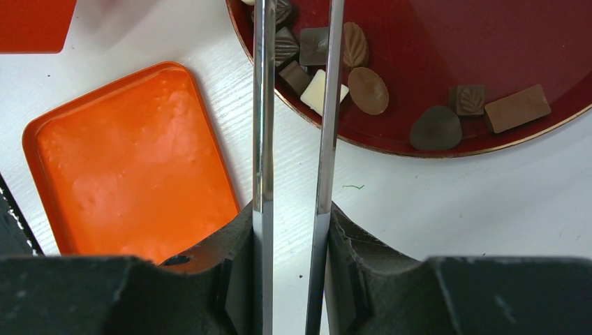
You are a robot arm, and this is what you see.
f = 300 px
Along the gripper's pointing direction, would the red plate at column 506, row 45 lie beyond a 0.06m advance? Reply YES or NO.
Answer: YES
left or right of the gripper, the red plate at column 506, row 45?
Answer: right
How big is the sideways gap from the hand to the chocolate at column 521, row 107, and which way in m?
Answer: Roughly 0.154m right for the chocolate at column 521, row 107.
How far forward is the chocolate at column 521, row 107, measured from the fingertips along where the gripper points in m?
Answer: The chocolate at column 521, row 107 is 0.077m ahead.
